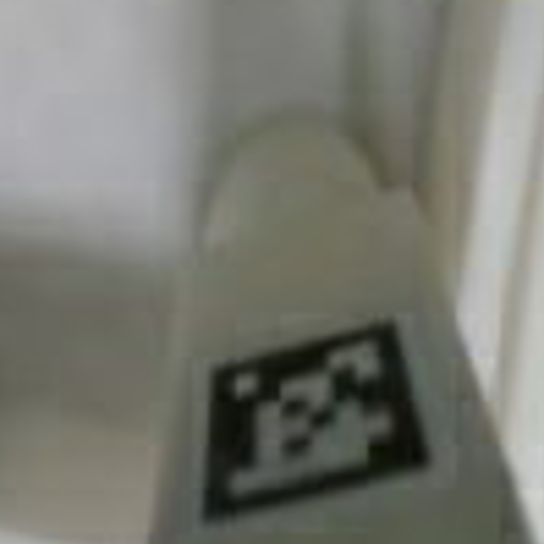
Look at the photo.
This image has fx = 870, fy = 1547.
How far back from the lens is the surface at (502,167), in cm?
12.0 centimeters
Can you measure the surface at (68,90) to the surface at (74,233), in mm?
14 millimeters
